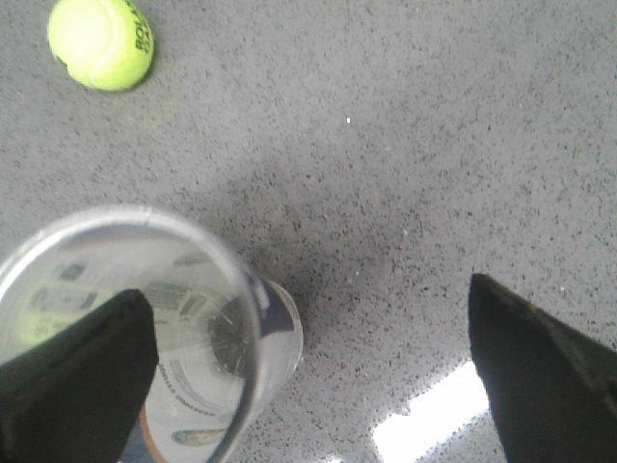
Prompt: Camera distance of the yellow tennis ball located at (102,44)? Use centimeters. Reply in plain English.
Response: 32.0cm.

